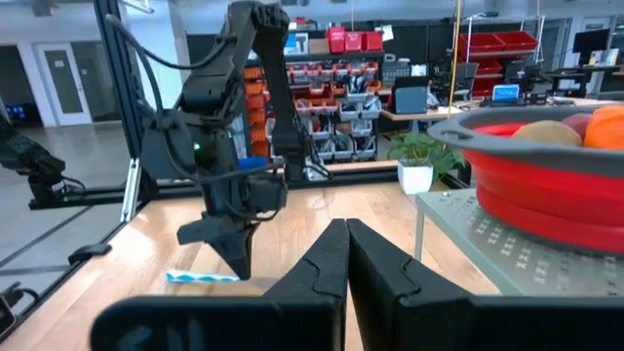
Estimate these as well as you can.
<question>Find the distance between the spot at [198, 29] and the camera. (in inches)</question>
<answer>About 175.7 inches.</answer>
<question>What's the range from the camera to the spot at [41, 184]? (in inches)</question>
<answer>About 29.5 inches.</answer>
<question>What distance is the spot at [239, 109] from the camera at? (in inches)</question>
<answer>About 16.3 inches.</answer>
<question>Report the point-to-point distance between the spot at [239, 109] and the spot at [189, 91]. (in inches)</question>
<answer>About 2.6 inches.</answer>
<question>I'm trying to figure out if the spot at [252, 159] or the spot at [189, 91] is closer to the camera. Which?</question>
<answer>The spot at [189, 91].</answer>
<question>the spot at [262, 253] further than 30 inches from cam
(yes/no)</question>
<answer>No.</answer>
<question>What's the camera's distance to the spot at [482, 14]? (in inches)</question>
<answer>About 179.6 inches.</answer>
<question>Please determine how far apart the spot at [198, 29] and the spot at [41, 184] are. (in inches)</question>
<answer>About 172.7 inches.</answer>
